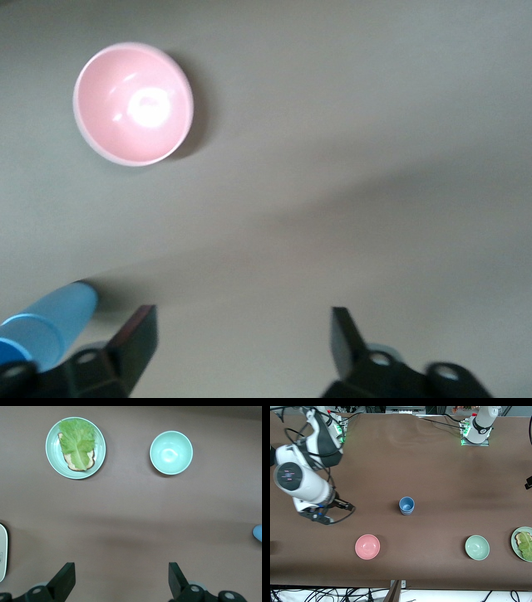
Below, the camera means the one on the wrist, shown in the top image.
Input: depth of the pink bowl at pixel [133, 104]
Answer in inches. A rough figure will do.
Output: I'd estimate 16 inches.
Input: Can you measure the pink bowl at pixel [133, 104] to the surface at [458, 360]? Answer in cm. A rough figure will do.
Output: It's about 62 centimeters.
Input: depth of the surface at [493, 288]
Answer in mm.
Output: Depth: 484 millimeters.
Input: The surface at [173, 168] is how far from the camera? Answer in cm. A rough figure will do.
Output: It's about 44 centimeters away.
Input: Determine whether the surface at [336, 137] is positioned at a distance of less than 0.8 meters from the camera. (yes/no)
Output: Yes
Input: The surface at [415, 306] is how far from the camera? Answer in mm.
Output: Estimated at 489 millimeters.
